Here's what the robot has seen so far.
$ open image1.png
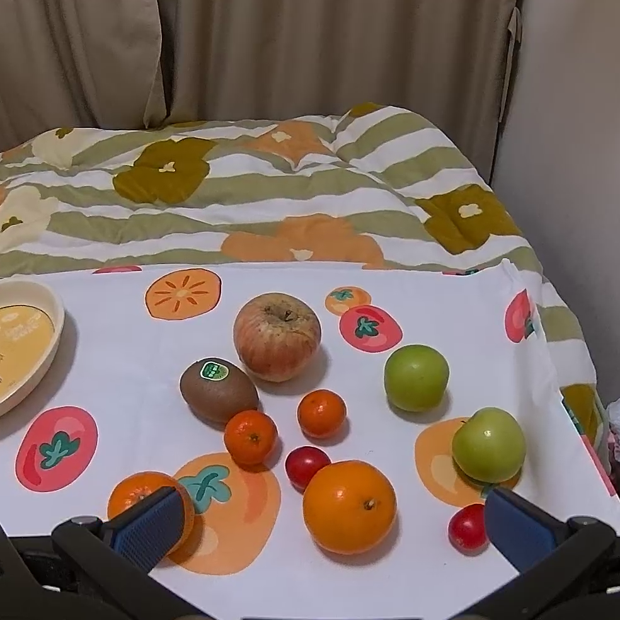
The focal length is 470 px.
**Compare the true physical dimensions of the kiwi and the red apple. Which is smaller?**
kiwi

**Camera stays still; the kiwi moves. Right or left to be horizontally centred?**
right

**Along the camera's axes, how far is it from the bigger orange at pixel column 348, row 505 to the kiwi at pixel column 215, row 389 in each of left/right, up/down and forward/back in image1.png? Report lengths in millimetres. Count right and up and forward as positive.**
-97, 69, 70

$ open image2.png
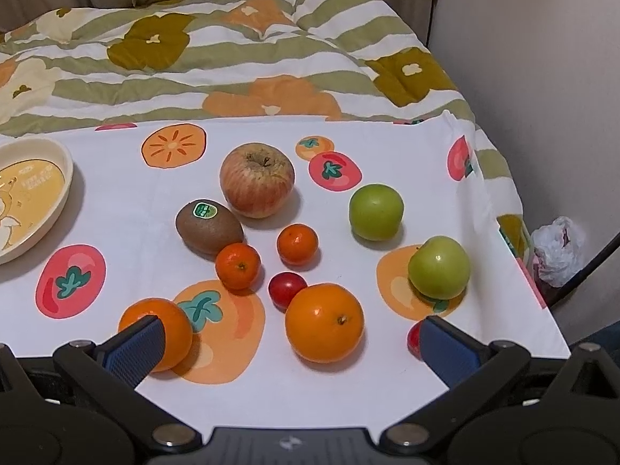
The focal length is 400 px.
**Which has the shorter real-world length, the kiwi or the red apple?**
kiwi

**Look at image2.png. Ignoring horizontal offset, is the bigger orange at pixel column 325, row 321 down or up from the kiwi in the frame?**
down

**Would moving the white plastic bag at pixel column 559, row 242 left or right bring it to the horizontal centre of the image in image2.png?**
left

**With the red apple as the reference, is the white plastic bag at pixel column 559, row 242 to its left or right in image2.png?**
right

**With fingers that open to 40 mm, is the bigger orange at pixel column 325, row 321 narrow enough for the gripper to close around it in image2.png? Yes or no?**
no

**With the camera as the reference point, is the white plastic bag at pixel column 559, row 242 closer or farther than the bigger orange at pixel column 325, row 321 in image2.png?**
farther

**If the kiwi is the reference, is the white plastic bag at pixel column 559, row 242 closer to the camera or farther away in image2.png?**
farther

